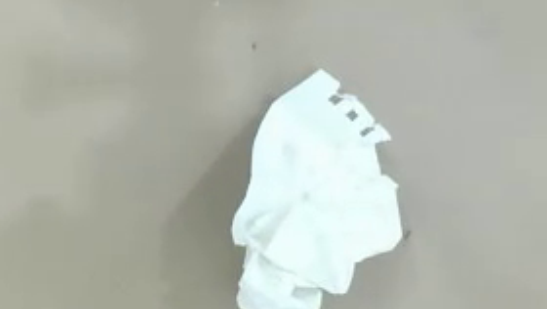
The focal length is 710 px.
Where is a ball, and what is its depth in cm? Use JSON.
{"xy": [313, 212], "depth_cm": 22.8}
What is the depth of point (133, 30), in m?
0.231
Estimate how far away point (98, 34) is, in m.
0.230
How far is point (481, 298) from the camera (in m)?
0.263
